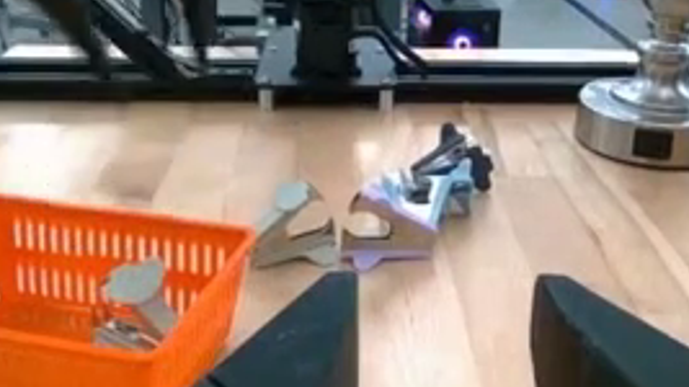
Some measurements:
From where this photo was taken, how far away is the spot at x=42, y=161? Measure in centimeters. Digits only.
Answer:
63.2
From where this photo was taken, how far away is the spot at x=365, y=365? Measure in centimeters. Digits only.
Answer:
40.7
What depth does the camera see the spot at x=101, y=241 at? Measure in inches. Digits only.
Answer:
16.8
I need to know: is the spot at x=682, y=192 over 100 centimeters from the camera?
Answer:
Nope.
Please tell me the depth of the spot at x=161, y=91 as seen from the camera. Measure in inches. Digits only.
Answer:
30.0
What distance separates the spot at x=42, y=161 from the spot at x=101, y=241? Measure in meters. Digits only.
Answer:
0.233
